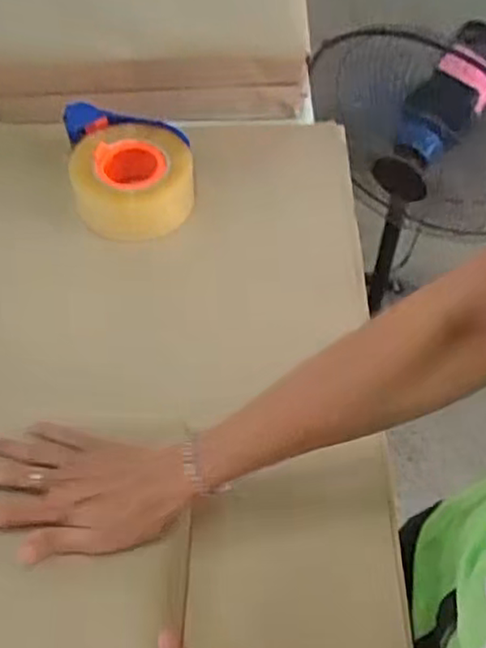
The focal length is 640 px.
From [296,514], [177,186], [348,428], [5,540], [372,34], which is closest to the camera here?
[348,428]

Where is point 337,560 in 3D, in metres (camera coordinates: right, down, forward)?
(0.075, 0.191, 0.495)

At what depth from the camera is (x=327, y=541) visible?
50.2 centimetres

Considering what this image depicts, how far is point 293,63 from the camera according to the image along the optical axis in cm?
75.2

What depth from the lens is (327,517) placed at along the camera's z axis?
50.6cm

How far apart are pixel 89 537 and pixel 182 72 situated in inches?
21.14

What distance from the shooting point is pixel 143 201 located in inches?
26.94

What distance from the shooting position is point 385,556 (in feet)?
1.605

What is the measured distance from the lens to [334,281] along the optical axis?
786 mm

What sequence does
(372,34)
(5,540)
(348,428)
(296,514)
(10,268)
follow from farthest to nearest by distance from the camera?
(372,34), (10,268), (296,514), (5,540), (348,428)

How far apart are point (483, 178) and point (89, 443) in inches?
31.76

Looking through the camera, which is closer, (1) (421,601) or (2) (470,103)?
(1) (421,601)

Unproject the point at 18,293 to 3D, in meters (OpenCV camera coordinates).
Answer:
(-0.280, -0.035, 0.791)

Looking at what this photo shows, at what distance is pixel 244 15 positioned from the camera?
4.270 ft

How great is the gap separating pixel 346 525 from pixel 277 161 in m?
0.432

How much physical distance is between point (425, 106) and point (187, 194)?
1.511ft

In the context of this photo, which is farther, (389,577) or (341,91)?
(341,91)

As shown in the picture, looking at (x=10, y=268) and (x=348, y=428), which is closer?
(x=348, y=428)

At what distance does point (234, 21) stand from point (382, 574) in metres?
1.142

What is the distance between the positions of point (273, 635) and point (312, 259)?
0.437 m

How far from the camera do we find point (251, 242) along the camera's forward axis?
0.763 m

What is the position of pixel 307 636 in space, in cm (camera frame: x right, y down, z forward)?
(5.1, 24.5, 47.4)

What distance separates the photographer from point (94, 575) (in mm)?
455
